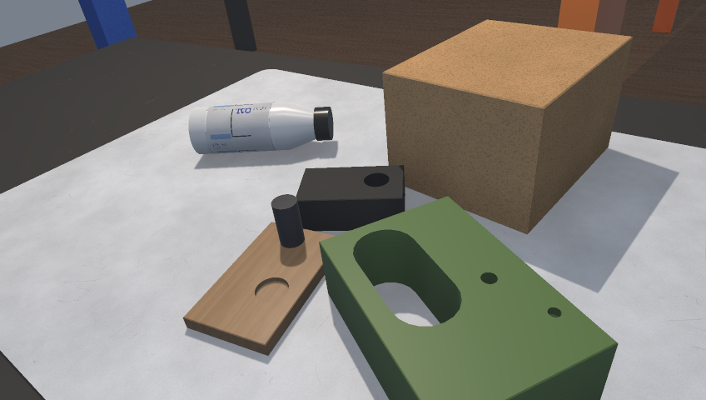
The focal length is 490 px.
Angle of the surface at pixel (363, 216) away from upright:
0 deg
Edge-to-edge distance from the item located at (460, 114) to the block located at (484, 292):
1.6 in
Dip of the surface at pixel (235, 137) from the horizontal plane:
86 deg
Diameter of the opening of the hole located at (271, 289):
0.8 in
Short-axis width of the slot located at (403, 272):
1.4 in
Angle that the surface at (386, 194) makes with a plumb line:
88 deg
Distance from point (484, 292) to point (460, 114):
5.0 in
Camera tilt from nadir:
56 deg
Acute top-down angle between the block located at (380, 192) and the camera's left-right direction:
6 deg
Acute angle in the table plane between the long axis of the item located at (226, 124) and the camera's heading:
82 deg
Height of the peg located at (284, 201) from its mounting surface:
1.2 in
